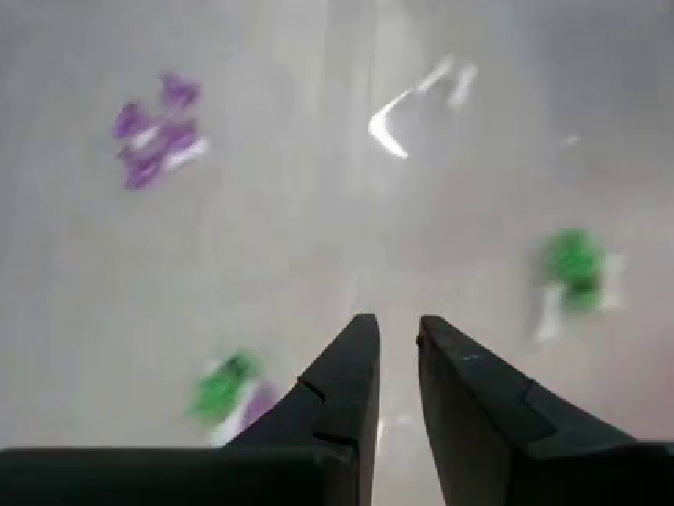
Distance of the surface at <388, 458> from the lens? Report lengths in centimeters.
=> It's 20.8 centimeters away.
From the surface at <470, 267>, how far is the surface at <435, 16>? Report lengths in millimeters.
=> About 152 millimeters.
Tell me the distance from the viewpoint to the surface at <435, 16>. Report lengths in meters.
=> Around 0.287 meters.
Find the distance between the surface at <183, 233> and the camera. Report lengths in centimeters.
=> 27.1 centimeters.
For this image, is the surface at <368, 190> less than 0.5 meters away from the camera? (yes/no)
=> Yes.
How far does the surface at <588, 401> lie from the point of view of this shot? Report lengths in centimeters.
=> It's roughly 19.8 centimeters from the lens.
